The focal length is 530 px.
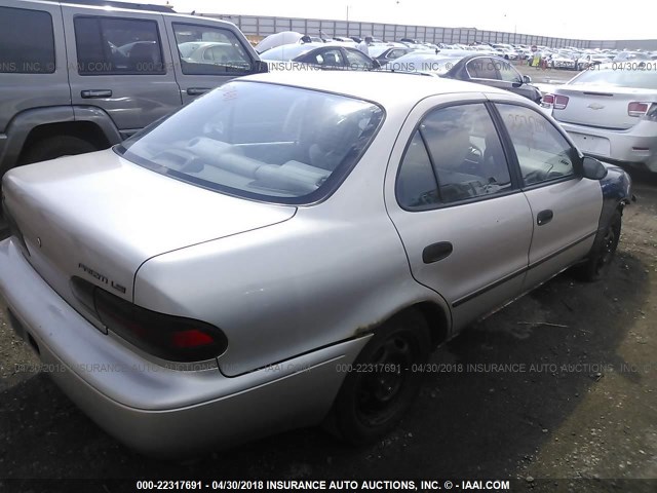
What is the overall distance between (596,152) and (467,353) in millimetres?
4735

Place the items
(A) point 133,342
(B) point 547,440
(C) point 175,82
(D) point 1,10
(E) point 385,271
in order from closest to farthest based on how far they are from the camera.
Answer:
(A) point 133,342 < (E) point 385,271 < (B) point 547,440 < (D) point 1,10 < (C) point 175,82

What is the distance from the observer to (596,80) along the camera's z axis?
7562 millimetres

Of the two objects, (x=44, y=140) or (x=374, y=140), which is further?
(x=44, y=140)

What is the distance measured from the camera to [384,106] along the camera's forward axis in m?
2.39

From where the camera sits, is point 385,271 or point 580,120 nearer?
point 385,271

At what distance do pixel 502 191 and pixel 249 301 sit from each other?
5.53 feet

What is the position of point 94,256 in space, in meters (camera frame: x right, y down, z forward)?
(-0.78, 0.03, 1.77)

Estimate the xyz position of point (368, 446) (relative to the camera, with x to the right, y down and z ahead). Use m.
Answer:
(0.18, 0.92, 2.42)

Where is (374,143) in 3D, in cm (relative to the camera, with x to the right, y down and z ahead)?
(19, -44, 225)

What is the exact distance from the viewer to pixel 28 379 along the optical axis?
2691 millimetres

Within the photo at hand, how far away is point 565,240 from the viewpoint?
3.38m

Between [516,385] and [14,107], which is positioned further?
[14,107]

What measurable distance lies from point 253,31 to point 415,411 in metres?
44.8

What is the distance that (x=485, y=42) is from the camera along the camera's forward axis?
218 feet

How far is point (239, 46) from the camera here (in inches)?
239

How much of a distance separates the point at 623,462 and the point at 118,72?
16.3 feet

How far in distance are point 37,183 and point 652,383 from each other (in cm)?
337

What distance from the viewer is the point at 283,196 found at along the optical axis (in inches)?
82.5

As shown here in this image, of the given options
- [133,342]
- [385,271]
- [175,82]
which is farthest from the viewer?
[175,82]

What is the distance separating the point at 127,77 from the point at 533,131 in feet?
12.3

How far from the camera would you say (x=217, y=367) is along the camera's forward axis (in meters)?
1.71

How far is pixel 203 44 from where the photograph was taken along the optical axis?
5.79 metres
